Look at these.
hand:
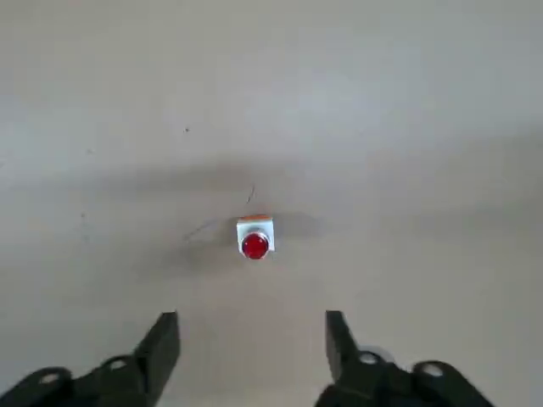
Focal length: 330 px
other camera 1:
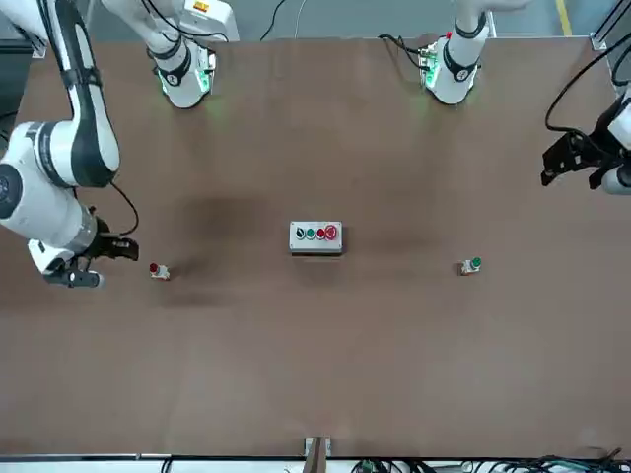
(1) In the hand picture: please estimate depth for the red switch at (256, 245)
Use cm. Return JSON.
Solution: {"value_cm": 30}
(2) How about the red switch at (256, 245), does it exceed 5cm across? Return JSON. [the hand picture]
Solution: {"value": false}
